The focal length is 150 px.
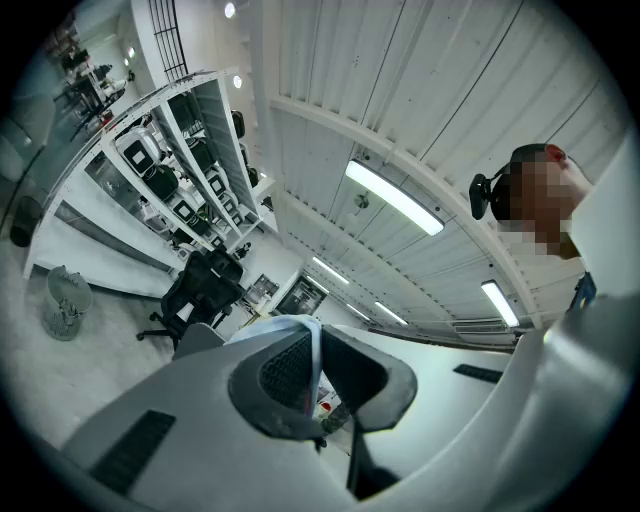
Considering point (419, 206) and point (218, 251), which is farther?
point (419, 206)

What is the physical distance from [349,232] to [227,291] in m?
2.551

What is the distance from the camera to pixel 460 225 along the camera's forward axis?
1.491 m

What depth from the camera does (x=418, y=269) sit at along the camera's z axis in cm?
261.5

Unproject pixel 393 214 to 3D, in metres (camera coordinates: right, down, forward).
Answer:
(1.079, -0.563, 2.102)

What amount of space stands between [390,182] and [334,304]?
5.110 meters

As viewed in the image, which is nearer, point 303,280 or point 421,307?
point 421,307

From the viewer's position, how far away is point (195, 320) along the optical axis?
1.006m

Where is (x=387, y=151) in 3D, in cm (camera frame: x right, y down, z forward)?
(66.0, -100.6, 127.5)

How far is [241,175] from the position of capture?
60.58 inches

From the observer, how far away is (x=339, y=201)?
8.482ft

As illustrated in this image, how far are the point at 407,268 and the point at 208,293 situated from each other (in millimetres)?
3205

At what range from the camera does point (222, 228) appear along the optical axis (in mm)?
2189

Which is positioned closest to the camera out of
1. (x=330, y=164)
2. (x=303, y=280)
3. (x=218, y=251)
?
(x=218, y=251)

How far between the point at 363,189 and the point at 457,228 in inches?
55.32

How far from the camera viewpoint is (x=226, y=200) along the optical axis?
161.7 cm

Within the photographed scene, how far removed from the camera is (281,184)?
3.060 meters

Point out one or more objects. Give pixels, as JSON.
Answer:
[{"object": "checked garment", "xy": [296, 323]}]
